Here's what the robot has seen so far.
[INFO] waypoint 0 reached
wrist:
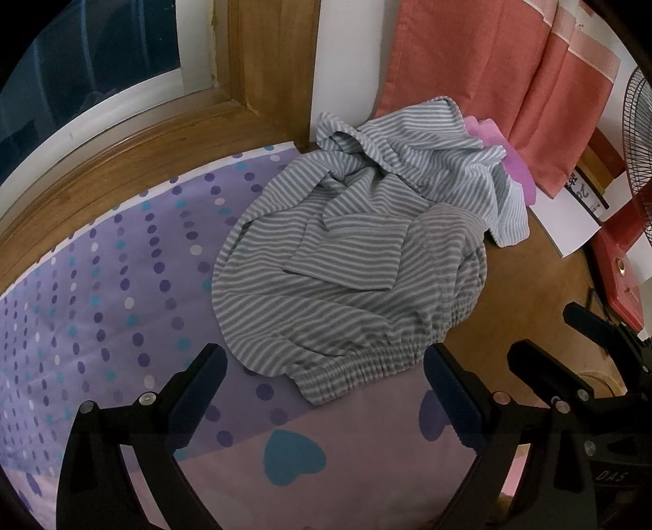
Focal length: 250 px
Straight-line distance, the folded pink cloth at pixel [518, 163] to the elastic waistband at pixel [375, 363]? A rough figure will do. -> The estimated distance from the elastic waistband at pixel [375, 363] to the folded pink cloth at pixel [518, 163] is 34 cm.
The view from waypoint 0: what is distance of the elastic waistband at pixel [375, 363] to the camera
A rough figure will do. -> Relative to the camera, the elastic waistband at pixel [375, 363] sits at a depth of 17 cm.
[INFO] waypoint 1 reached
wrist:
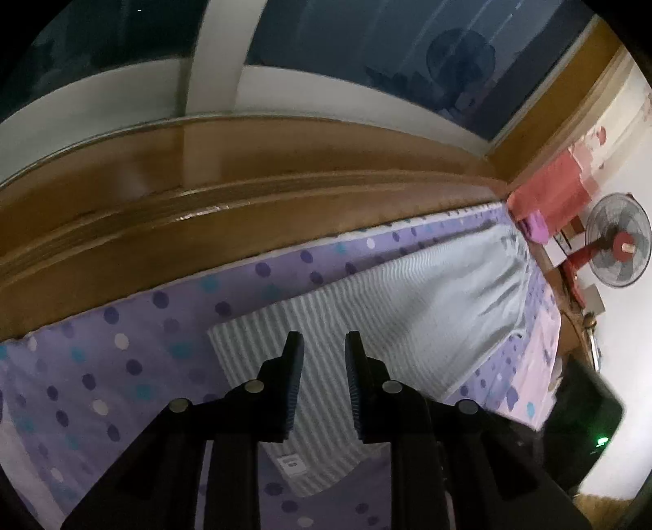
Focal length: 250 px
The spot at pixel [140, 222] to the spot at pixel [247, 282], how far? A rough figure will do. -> The real-world distance between the spot at pixel [140, 222] and the spot at pixel [247, 282] is approximately 10 cm.
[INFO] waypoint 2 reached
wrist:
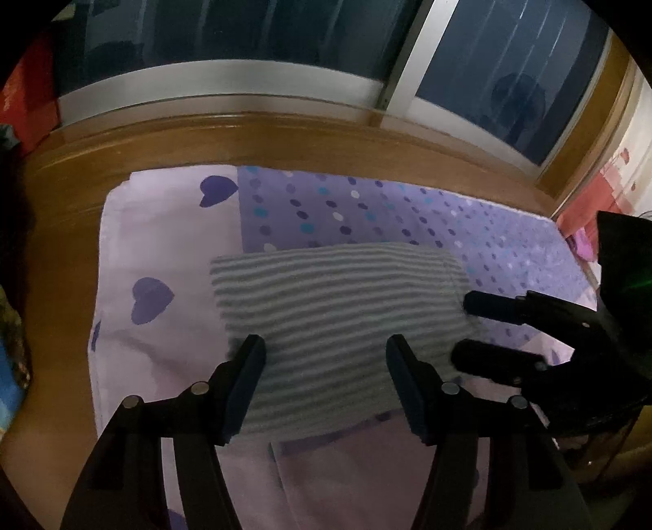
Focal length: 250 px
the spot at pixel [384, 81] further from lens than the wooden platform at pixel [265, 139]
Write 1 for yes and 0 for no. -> 1
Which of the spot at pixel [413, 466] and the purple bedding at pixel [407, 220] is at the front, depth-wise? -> The nearer to the camera, of the spot at pixel [413, 466] and the purple bedding at pixel [407, 220], is the spot at pixel [413, 466].
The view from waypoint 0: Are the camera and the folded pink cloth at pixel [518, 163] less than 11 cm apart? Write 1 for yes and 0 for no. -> 0
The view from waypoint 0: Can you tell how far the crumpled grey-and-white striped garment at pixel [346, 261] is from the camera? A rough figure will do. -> Looking through the camera, the crumpled grey-and-white striped garment at pixel [346, 261] is about 20 cm away.
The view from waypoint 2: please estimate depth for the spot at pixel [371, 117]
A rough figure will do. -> The camera is separated from the spot at pixel [371, 117] by 32 cm.
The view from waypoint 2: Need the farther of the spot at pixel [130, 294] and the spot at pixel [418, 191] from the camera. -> Of the pair the spot at pixel [130, 294] and the spot at pixel [418, 191], the one farther out is the spot at pixel [418, 191].
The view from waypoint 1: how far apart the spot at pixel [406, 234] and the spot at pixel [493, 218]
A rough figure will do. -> The straight-line distance between the spot at pixel [406, 234] and the spot at pixel [493, 218] is 38 cm.
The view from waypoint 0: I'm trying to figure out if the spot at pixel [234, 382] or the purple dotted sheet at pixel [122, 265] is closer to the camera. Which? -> Out of the spot at pixel [234, 382] and the purple dotted sheet at pixel [122, 265], closest to the camera is the spot at pixel [234, 382].
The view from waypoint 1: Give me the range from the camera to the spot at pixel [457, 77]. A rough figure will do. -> The estimated depth of the spot at pixel [457, 77] from the camera is 25 cm.
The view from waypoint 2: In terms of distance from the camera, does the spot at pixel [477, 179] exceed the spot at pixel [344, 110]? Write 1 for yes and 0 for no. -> 1
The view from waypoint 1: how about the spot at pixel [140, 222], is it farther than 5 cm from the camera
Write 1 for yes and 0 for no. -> 1
